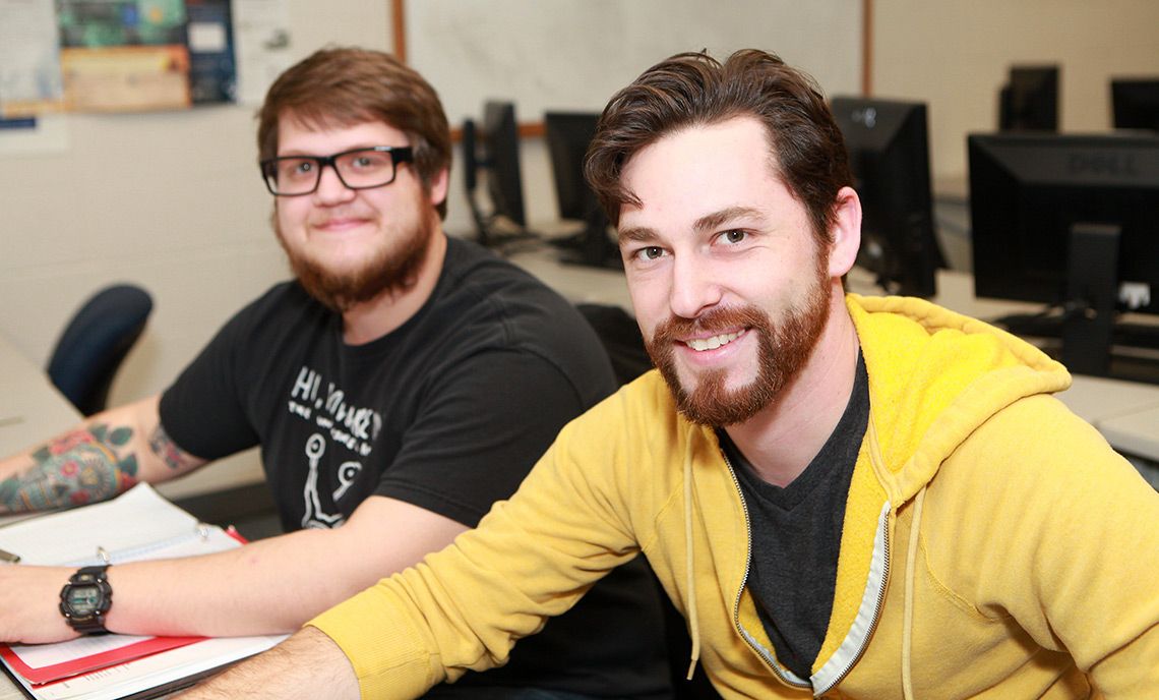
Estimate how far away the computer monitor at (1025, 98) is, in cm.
464.5
